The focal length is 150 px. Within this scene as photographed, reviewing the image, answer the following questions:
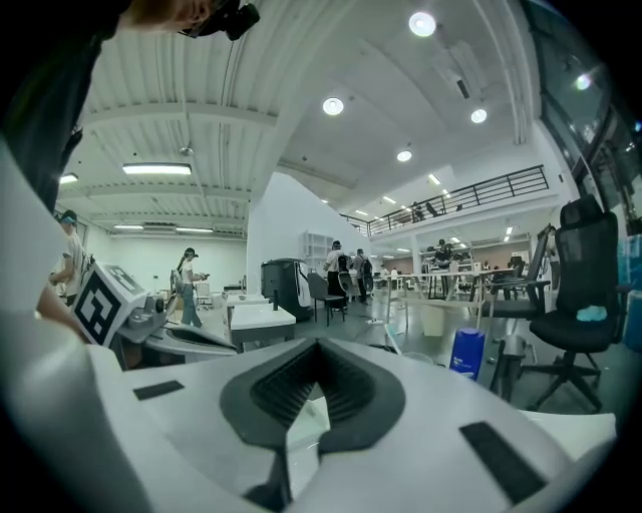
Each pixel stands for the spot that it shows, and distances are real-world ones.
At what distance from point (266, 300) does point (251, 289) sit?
37.83 inches

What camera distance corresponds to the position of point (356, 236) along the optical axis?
477.5 cm

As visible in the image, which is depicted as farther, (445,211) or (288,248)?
(445,211)

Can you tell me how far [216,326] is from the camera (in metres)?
2.46

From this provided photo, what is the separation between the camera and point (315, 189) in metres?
7.22

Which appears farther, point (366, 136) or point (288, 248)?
point (366, 136)

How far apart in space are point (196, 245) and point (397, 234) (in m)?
6.73

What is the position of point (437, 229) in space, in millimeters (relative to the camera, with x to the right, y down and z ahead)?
(3839, -1095, 4217)

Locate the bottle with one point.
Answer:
[467, 354]

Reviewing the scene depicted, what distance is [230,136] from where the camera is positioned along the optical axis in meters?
1.40

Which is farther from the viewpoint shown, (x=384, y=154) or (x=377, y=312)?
(x=384, y=154)

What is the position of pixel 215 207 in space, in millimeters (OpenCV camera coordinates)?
(-2528, -1320, 3070)

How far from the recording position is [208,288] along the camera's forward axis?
380.4cm

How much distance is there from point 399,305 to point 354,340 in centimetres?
207.2

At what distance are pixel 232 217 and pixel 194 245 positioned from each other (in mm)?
1373

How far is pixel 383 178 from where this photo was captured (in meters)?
5.83

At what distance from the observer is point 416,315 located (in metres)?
2.28

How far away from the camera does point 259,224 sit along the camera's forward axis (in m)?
2.55
